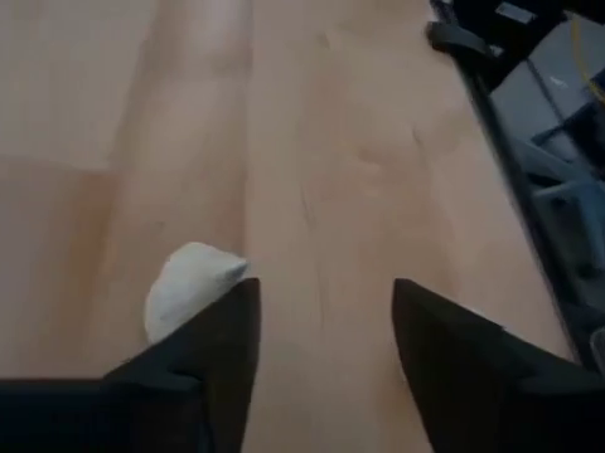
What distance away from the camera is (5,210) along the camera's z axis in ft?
0.41

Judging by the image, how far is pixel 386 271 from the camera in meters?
0.17

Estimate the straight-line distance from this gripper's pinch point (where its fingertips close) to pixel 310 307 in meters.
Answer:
0.04

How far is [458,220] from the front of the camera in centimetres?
20.1

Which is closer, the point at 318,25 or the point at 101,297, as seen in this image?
the point at 101,297

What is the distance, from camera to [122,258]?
0.13 meters

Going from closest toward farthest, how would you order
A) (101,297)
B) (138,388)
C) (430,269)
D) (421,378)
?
(138,388), (421,378), (101,297), (430,269)

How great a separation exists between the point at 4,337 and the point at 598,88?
1.75 m

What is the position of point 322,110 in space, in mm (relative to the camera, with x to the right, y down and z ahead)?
(10, -59, 209)

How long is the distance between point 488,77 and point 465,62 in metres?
0.02

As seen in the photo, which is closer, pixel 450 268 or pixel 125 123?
pixel 125 123

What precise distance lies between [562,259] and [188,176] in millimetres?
189

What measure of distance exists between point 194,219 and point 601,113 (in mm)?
1711

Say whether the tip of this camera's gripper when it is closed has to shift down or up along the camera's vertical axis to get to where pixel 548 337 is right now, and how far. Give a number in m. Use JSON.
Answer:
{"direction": "down", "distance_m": 0.029}

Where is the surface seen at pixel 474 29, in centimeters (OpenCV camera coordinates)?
(19.8, -22.7, 47.3)

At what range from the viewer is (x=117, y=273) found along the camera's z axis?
127 mm

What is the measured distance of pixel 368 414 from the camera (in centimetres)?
13.1

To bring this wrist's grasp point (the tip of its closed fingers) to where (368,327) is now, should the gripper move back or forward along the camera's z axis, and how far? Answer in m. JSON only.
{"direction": "forward", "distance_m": 0.039}

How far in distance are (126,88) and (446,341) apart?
0.16 m

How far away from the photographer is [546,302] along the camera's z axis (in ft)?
0.63

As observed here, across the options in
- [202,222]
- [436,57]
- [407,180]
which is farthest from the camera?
[436,57]

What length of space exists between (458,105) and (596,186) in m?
1.90

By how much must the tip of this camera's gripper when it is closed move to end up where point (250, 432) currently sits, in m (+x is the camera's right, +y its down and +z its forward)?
(-0.023, 0.039, 0.006)

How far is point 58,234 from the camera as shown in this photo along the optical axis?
127 mm

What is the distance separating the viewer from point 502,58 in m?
0.51

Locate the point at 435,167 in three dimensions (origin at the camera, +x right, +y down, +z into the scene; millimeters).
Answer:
(70, -31, 218)

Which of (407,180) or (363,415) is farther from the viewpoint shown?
(407,180)
